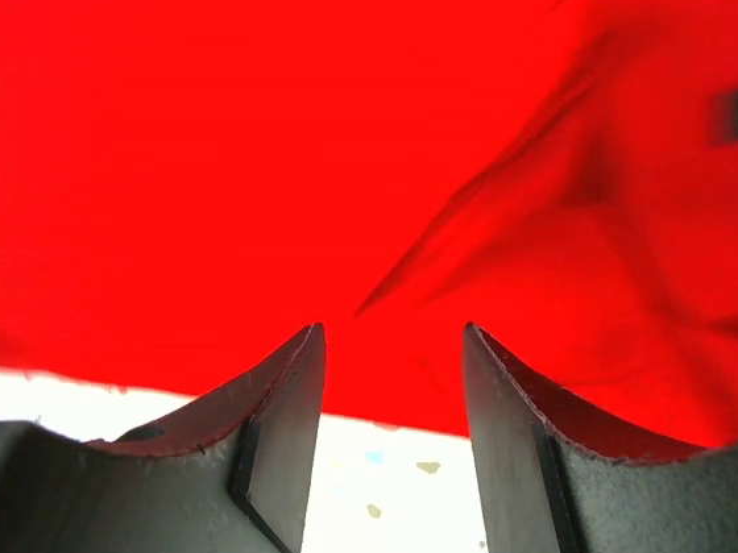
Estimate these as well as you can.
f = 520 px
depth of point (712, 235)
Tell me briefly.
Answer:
6.4 inches from the camera.
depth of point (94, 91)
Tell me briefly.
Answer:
10.2 inches from the camera.
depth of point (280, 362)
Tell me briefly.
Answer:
4.4 inches from the camera.
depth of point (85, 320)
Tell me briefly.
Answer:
13.3 inches from the camera.
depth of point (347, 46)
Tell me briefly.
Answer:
7.6 inches from the camera.
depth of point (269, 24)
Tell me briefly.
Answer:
8.0 inches from the camera.
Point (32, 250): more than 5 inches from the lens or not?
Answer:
yes
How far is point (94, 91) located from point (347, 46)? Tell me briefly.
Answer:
Around 5.6 inches, point to point.
